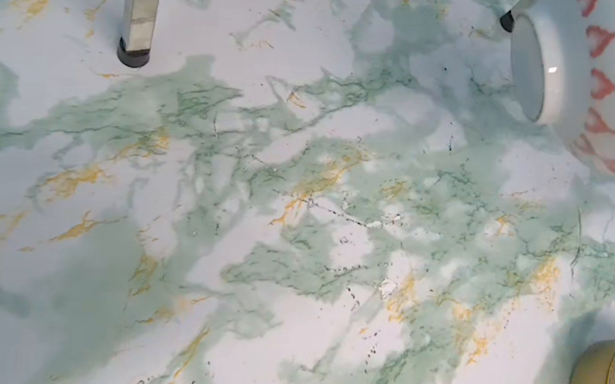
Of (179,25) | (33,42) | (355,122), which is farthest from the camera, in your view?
(355,122)

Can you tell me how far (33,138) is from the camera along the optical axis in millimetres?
265

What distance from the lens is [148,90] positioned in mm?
294

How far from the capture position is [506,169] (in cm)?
38.4

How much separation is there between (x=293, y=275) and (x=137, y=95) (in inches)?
4.92

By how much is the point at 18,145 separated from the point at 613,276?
0.409 m

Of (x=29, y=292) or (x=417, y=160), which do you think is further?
(x=417, y=160)

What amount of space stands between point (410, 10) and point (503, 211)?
16.2 cm

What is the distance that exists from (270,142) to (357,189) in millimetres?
61

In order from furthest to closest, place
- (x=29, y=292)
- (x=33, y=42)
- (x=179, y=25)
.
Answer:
(x=179, y=25) → (x=33, y=42) → (x=29, y=292)

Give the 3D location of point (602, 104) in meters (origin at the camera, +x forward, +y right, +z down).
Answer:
(0.186, 0.114, -0.032)

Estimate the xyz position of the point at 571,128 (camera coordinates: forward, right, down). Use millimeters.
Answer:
(205, 111, -25)

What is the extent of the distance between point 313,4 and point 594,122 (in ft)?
0.722

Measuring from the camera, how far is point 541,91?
20.4cm

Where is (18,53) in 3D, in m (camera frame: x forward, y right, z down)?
(0.274, -0.142, -0.066)

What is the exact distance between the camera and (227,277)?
28.1cm

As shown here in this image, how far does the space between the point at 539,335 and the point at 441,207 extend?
0.106 m

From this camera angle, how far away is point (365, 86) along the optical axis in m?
0.354

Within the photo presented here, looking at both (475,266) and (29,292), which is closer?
(29,292)

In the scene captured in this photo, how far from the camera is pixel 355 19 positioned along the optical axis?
1.208 feet

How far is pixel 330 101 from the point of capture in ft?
1.111

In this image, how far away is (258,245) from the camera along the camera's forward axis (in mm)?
293

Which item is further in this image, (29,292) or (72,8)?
(72,8)
